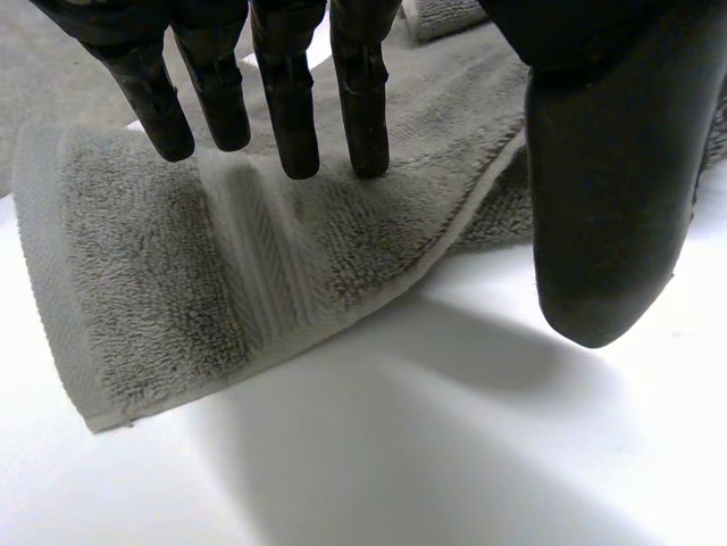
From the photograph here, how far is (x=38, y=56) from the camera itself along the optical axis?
52.7cm

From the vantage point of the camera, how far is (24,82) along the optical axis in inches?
20.71

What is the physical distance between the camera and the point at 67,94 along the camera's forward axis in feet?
1.823

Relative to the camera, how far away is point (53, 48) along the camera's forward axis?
0.534m

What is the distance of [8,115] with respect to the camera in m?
0.526

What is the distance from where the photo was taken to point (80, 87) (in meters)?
0.561

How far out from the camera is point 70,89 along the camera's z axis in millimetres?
556
